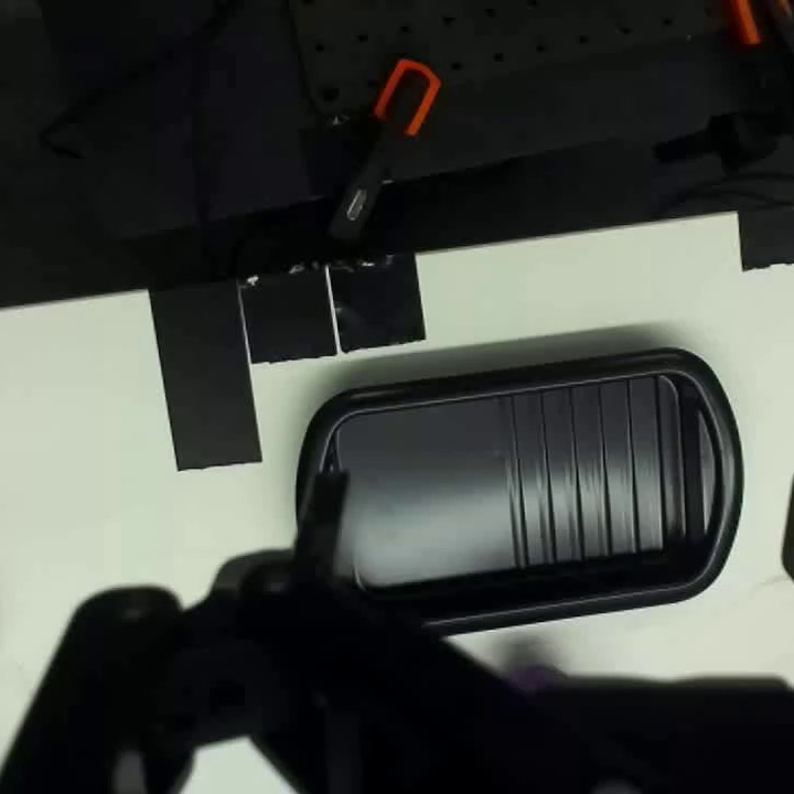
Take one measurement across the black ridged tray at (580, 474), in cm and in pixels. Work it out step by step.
Actual size ~ 15.4 cm
Edge pixels: (504, 370), (537, 621)
Size in the image = sqrt((537 - 504)**2 + (621 - 370)**2) = 253 px
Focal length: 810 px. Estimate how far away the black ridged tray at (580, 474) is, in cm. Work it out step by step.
Depth = focal length * actual size / size in the image = 810 * 15.4 / 253 = 49.3 cm
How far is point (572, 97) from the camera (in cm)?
48.3
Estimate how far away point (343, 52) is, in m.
0.466
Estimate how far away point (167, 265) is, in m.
1.180
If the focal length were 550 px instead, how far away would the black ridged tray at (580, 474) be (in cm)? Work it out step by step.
Depth = focal length * actual size / size in the image = 550 * 15.4 / 253 = 33.5 cm
